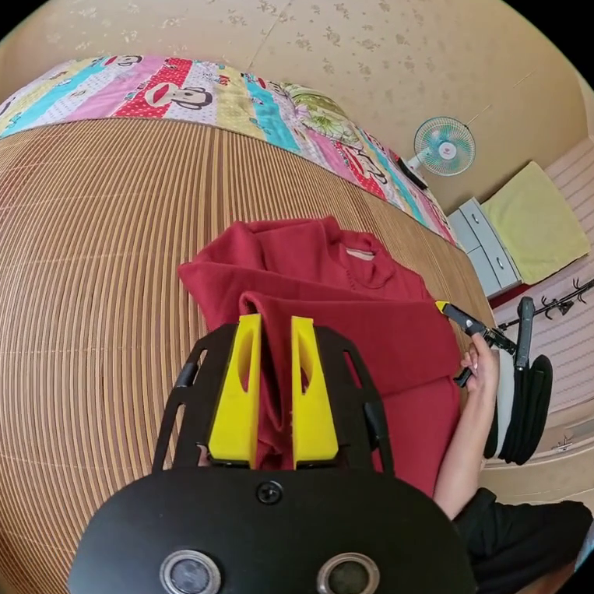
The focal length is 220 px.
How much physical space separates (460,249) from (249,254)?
4.726ft

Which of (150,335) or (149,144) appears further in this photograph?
(149,144)

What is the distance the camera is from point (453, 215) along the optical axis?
2.058m

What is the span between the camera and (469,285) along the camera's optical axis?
0.963 m

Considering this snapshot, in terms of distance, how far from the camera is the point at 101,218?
0.204m

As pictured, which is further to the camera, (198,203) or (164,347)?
(198,203)

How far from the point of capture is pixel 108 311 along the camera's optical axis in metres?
0.172

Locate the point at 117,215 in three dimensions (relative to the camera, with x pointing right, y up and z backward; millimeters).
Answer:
(-229, 114, -217)

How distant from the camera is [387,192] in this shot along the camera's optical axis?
0.812 m

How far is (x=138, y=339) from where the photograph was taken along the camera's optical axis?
180mm

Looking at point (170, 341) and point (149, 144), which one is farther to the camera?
point (149, 144)

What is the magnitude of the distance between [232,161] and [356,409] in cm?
46.1

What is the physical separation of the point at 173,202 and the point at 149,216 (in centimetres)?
4.3

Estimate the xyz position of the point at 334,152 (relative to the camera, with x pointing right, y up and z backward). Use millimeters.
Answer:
(150, 557, -752)

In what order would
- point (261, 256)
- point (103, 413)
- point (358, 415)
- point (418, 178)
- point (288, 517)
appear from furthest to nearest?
point (418, 178) → point (261, 256) → point (103, 413) → point (358, 415) → point (288, 517)

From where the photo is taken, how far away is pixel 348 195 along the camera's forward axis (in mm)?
585

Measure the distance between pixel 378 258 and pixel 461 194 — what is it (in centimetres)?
238.2

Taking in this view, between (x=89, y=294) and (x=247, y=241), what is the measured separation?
0.196 meters

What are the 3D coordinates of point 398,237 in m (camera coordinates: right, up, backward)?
(0.319, 0.193, -0.646)

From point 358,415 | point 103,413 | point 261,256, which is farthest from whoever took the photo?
point 261,256

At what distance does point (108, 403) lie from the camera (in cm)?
13.8

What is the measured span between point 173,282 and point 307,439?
226mm

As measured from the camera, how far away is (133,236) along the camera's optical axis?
21.9 cm
